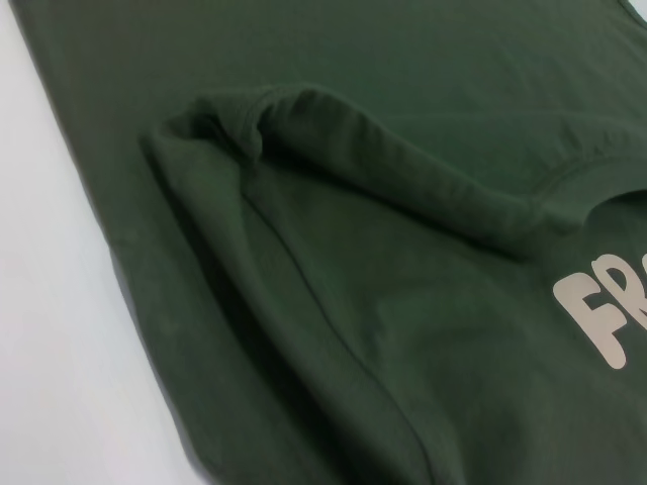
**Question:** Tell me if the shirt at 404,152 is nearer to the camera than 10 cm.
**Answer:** no

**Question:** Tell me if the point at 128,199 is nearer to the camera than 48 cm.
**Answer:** yes

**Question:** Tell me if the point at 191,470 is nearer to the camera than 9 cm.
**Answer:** no

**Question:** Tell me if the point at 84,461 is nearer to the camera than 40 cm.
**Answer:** yes

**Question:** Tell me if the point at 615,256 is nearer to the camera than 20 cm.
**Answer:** no

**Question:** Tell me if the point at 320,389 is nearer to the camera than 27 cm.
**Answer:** yes

